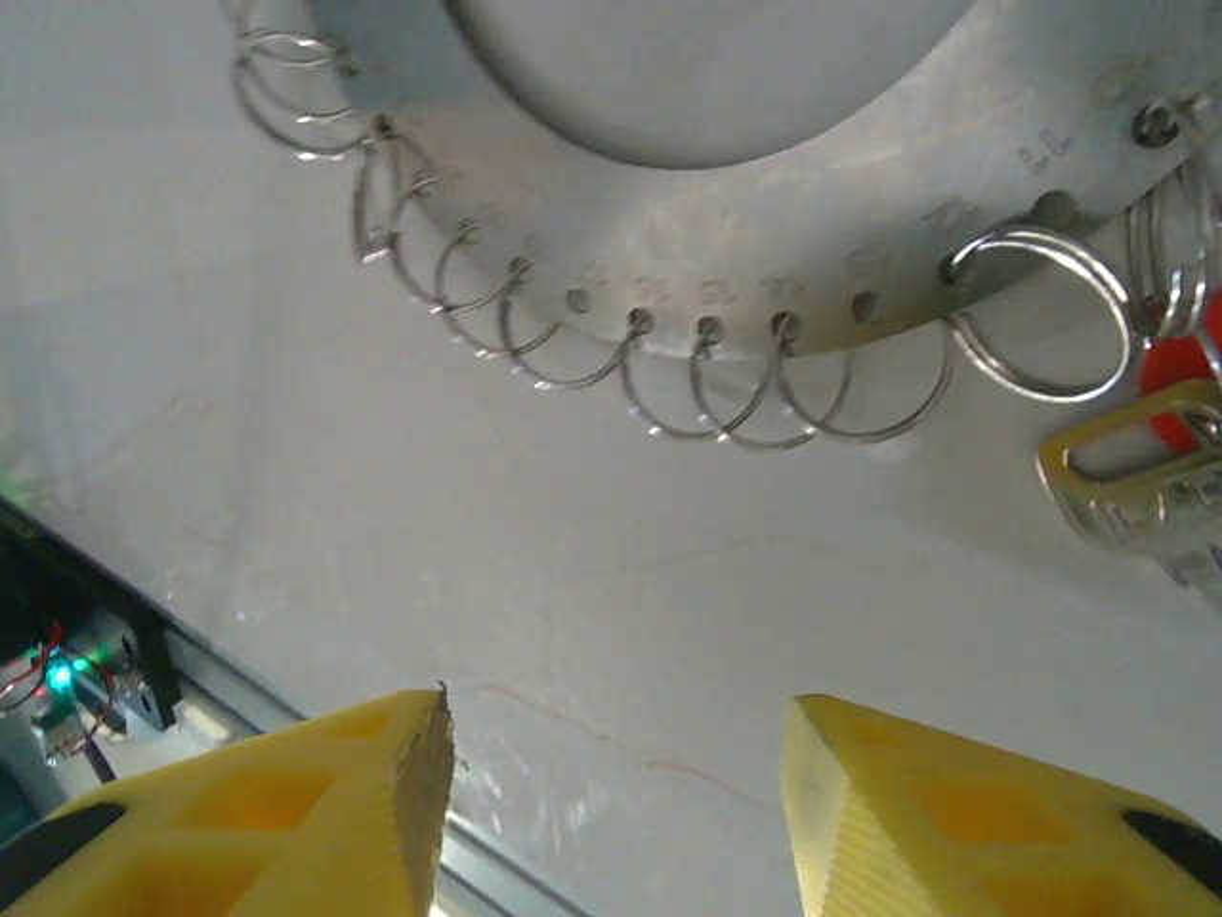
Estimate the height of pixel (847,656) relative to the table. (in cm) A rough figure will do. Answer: Around 0 cm
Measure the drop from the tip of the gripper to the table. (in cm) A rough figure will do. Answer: Around 5 cm
